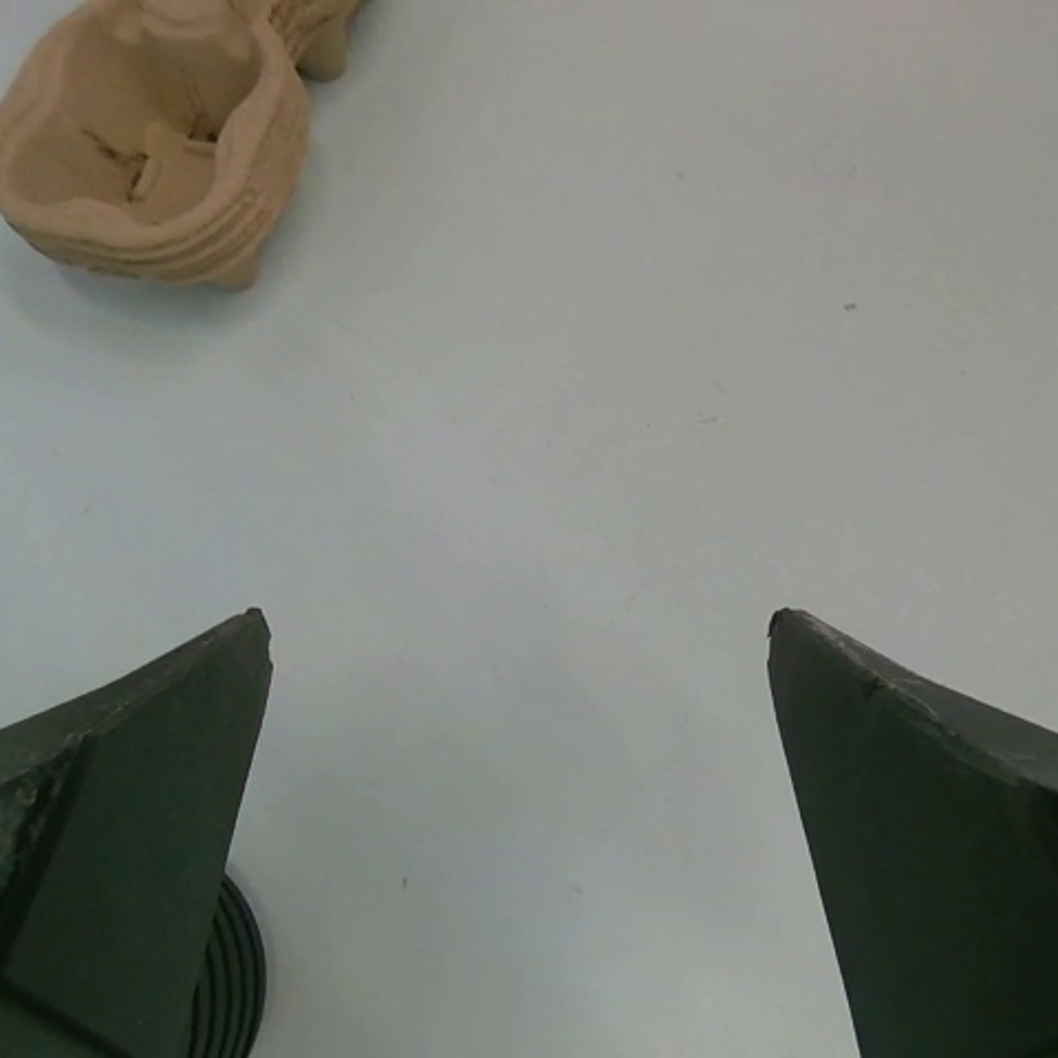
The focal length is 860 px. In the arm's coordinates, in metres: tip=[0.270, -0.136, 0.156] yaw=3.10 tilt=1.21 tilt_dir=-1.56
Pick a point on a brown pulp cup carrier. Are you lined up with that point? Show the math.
Brown pulp cup carrier: pixel (144, 153)
Spot straight below the gripper: (576, 727)
Error right in the image ≈ -0.167 m
Error up in the image ≈ 0.225 m
Image right, in the arm's axes = (cos(yaw), sin(yaw)) = (cos(3.10), sin(3.10)) = (-0.999, 0.042)
Image up, in the arm's axes = (-sin(yaw), cos(yaw)) = (-0.042, -0.999)
Move = error right × image right + error up × image up = -0.167 × (-0.999, 0.042) + 0.225 × (-0.042, -0.999) = (0.157, -0.232) m
New position = tip + move = (0.270, -0.136) + (0.157, -0.232) = (0.427, -0.368) m
Length of the move = √(0.157² + (-0.232)²) = 0.280 m
Lined up (within 0.02 m)? 0.280 ≥ 0.02, so no
